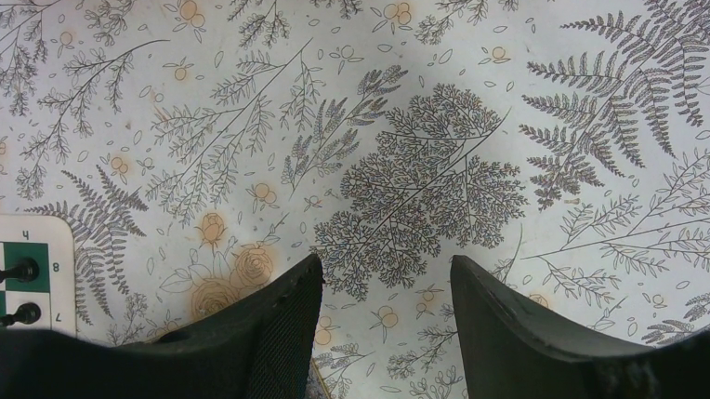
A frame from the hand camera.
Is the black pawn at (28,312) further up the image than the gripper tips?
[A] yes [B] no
[B]
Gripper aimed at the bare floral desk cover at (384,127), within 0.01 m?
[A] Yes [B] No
[B]
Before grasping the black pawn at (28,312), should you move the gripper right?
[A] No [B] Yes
[A]
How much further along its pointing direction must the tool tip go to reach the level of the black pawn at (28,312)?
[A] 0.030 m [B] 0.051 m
[B]
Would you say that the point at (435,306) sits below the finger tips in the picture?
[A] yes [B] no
[A]
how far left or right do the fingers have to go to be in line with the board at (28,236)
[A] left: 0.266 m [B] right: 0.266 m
[A]
